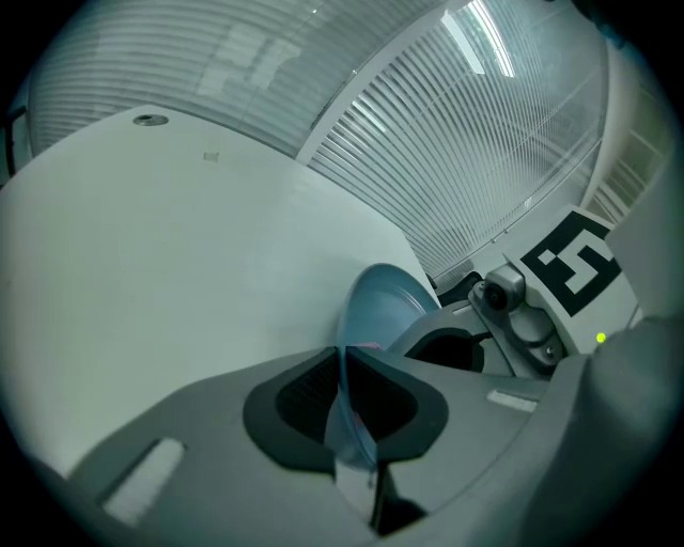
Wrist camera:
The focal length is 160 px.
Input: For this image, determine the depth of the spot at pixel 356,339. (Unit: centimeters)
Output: The spot at pixel 356,339 sits about 16.1 centimeters away.
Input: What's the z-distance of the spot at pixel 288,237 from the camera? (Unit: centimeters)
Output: The depth is 17.5 centimeters.
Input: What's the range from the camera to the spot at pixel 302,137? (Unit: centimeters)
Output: Looks like 30.3 centimeters.
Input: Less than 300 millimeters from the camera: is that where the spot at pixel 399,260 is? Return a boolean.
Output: False
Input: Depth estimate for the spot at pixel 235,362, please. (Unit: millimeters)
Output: About 82 millimeters.
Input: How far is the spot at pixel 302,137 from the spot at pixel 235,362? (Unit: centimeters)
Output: Somewhere around 42.9 centimeters.
